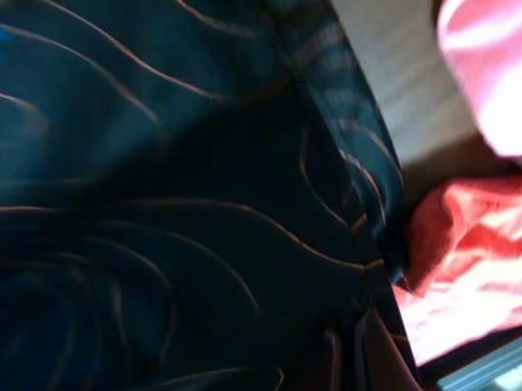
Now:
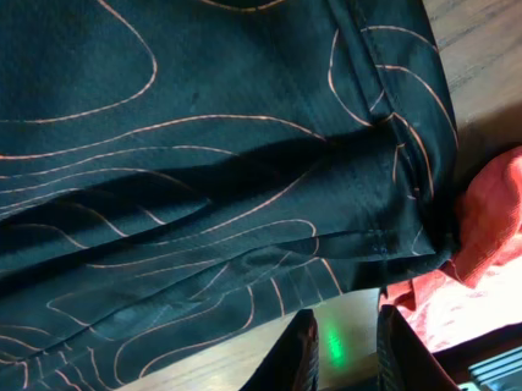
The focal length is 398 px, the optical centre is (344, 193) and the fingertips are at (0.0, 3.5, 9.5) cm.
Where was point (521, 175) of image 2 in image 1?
[455, 203]
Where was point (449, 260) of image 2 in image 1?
[402, 277]
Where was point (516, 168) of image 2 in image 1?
[449, 197]
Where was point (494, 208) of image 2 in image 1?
[433, 231]
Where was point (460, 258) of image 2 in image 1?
[409, 273]
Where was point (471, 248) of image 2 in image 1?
[418, 265]
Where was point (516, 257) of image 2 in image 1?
[464, 273]
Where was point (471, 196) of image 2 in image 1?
[416, 222]
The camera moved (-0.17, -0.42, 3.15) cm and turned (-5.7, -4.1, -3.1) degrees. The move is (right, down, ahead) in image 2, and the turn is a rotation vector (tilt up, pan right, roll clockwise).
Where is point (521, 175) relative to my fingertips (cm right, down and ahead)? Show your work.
Match in image 1: (455, 203)
Lens distortion: small
With the camera's turn undone = (455, 203) rotated by (5.7, 4.1, 3.1) degrees = (487, 170)
Shift in x = 487 - 521 = -34 px
Pixels from centre = 487 - 344 = 143 px
Depth = (focal length * move right - pixels from centre * move ahead) / shift = (398 * (-0.17) - 143 * 3.15) / (-34) = (-67.66 - 450.45) / (-34) = -518.11 / (-34) = 15.2 cm
Right of the camera = (x - centre x) * depth / focal length = (521 - 344) * 15.2 / 398 = 6.8 cm
Down from the camera = (y - centre y) * depth / focal length = (175 - 193) * 15.2 / 398 = -0.7 cm
From the fingertips = (right, down, depth) - fingertips = (6.8, -0.7, 15.2) - (0.0, 3.5, 9.5) = (6.8, -4.2, 5.7) cm
Between the fingers? no
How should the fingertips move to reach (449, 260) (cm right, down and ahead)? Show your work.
Match in image 1: (402, 277)
Lens distortion: small
With the camera's turn undone = (402, 277) rotated by (5.7, 4.1, 3.1) degrees = (427, 241)
Shift in x = 427 - 449 = -22 px
Pixels from centre = 427 - 344 = 83 px
Depth = (focal length * move right - pixels from centre * move ahead) / shift = (398 * (-0.17) - 83 * 3.15) / (-22) = (-67.66 - 261.45) / (-22) = -329.11 / (-22) = 15.0 cm
Right of the camera = (x - centre x) * depth / focal length = (449 - 344) * 15.0 / 398 = 4.0 cm
Down from the camera = (y - centre y) * depth / focal length = (260 - 193) * 15.0 / 398 = 2.5 cm
From the fingertips = (right, down, depth) - fingertips = (4.0, 2.5, 15.0) - (0.0, 3.5, 9.5) = (4.0, -1.0, 5.5) cm
Between the fingers? no
